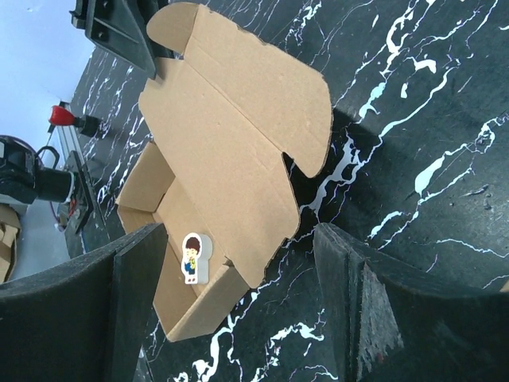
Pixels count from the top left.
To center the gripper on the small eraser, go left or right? left
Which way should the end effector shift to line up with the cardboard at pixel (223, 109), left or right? left
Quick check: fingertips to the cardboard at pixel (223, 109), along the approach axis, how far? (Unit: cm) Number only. 12.0
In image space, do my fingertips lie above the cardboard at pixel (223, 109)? no
